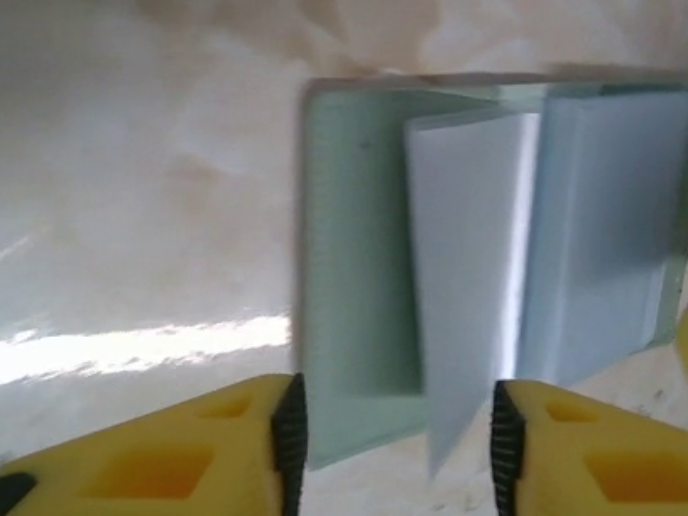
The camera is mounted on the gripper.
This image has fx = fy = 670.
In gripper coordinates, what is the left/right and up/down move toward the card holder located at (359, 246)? left 0.4 inches, down 0.9 inches
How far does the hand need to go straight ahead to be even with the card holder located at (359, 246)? 3.1 inches
